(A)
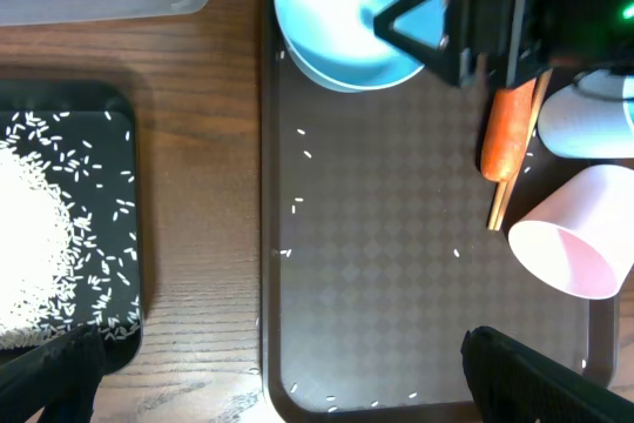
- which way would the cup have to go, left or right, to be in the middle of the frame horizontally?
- Left.
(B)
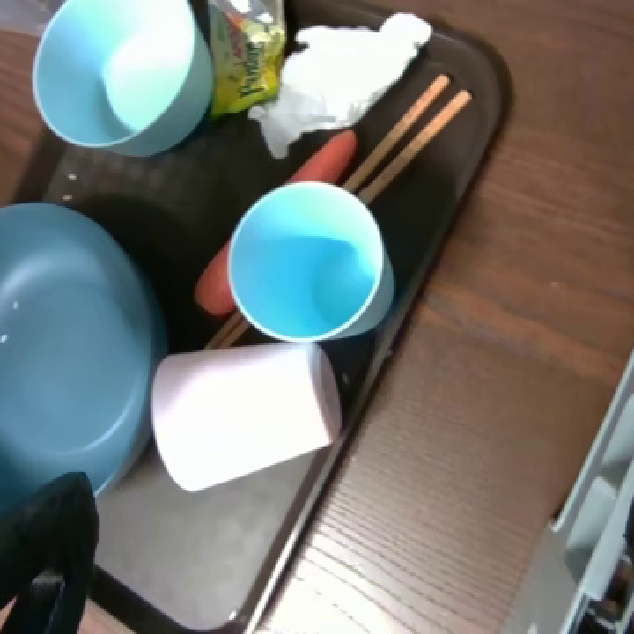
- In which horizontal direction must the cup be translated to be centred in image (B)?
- Right.
